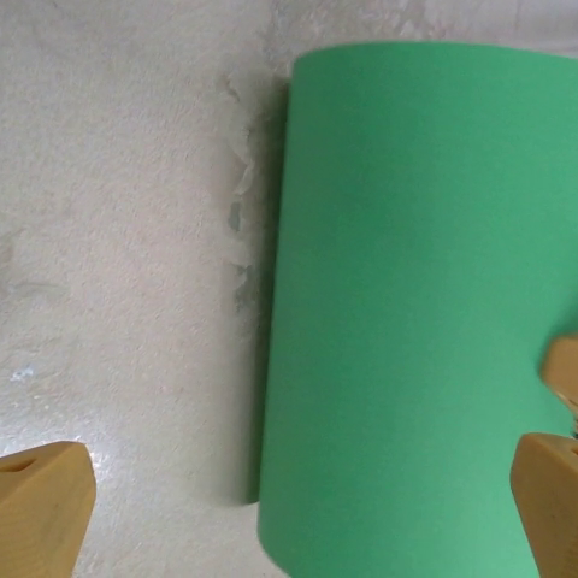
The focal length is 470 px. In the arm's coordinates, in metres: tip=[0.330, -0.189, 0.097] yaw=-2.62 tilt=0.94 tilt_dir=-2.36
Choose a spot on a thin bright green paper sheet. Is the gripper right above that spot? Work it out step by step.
Thin bright green paper sheet: pixel (449, 165)
Going straight down, the gripper lands at: (83, 358)
Error right in the image ≈ 0.075 m
Error up in the image ≈ 0.057 m
Image right, in the arm's axes = (cos(yaw), sin(yaw)) = (cos(-2.62), sin(-2.62)) = (-0.867, -0.498)
Image up, in the arm's axes = (-sin(yaw), cos(yaw)) = (0.498, -0.867)
Move = error right × image right + error up × image up = 0.075 × (-0.867, -0.498) + 0.057 × (0.498, -0.867) = (-0.037, -0.087) m
Target = tip + move = (0.330, -0.189) + (-0.037, -0.087) = (0.293, -0.276) m
Distance to move = √((-0.037)² + (-0.087)²) = 0.095 m
Lined up (within 0.02 m)? 0.095 ≥ 0.02, so no
